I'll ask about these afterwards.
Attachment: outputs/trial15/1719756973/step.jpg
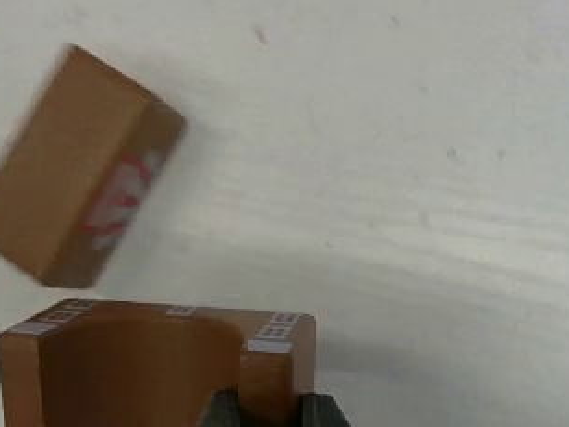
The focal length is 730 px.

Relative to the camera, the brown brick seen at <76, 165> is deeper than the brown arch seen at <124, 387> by 37 mm.
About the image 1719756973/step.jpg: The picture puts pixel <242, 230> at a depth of 209 mm.
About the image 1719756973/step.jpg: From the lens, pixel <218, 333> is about 152 mm away.
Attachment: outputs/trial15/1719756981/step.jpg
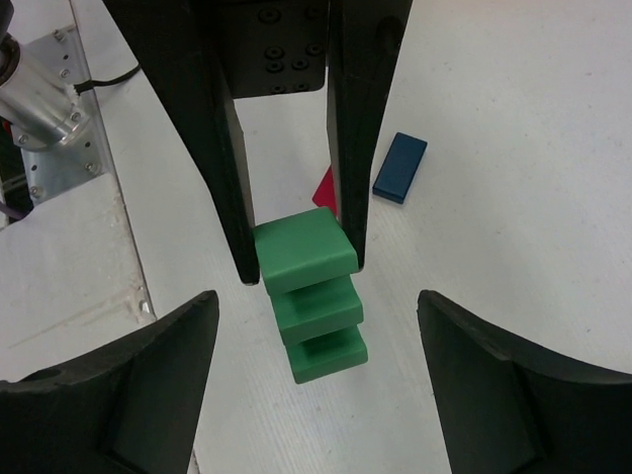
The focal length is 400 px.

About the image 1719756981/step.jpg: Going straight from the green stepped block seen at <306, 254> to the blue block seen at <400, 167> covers 238 mm.
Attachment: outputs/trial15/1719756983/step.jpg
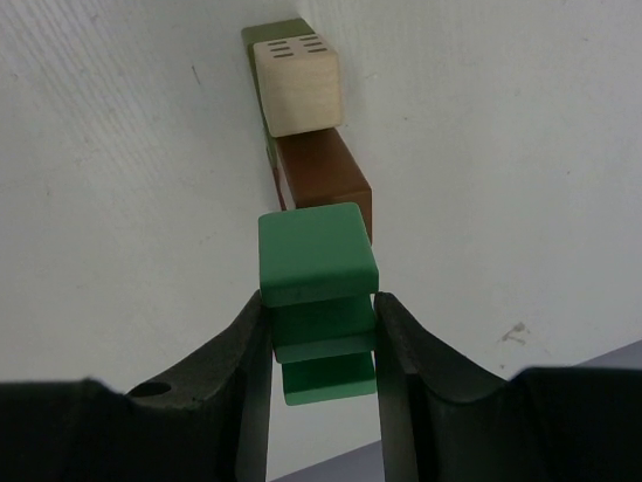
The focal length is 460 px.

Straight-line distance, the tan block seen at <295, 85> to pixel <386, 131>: 95 mm.
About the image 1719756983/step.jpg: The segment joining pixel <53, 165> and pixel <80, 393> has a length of 221 mm.
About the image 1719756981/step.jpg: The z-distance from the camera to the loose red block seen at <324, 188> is 361 mm.
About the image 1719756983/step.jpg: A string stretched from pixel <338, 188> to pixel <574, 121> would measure 193 mm.
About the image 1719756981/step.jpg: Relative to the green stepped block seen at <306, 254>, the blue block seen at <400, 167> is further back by 214 mm.
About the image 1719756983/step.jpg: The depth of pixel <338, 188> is 158 mm.
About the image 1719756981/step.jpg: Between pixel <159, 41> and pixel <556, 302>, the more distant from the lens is pixel <556, 302>.
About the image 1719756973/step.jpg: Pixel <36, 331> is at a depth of 143 mm.
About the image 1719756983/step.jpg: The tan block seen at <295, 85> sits 166 mm from the camera.
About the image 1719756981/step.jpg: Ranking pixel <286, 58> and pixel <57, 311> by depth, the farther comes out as pixel <57, 311>.
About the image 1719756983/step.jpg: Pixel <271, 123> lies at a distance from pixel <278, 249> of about 68 mm.
